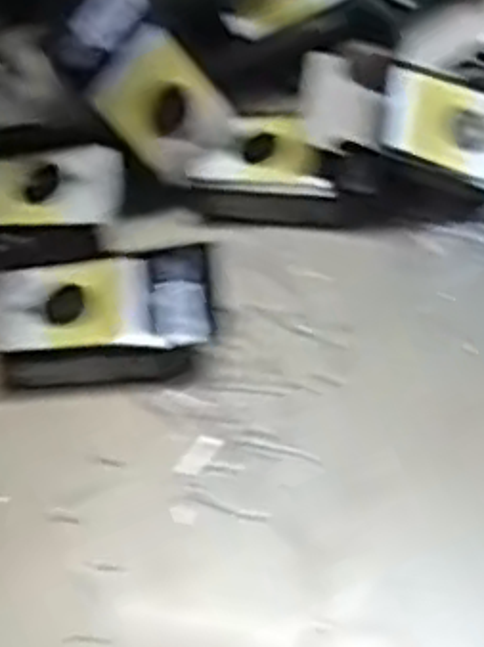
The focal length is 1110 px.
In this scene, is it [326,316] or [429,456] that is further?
[326,316]

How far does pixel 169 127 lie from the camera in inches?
21.38

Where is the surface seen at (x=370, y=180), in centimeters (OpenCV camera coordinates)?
(6.3, -6.9, 55.0)

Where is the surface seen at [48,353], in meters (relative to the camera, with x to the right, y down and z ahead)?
(-0.083, 0.014, 0.486)

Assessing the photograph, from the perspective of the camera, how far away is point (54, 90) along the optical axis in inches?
20.83

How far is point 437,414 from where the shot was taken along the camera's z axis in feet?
1.56

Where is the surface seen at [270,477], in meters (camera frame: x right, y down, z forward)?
(0.012, 0.064, 0.456)

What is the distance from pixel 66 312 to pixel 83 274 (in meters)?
0.02

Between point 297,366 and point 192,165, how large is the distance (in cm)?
11.7

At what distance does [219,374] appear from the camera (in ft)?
1.61

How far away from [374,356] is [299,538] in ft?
0.32

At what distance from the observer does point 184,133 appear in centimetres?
54.6

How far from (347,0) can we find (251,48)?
0.196 feet

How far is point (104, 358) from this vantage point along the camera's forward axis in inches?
19.25

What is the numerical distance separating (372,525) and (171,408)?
0.330 feet

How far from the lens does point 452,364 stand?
1.600ft

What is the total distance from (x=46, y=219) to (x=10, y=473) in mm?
120

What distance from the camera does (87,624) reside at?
41.8cm

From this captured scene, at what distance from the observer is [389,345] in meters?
0.50
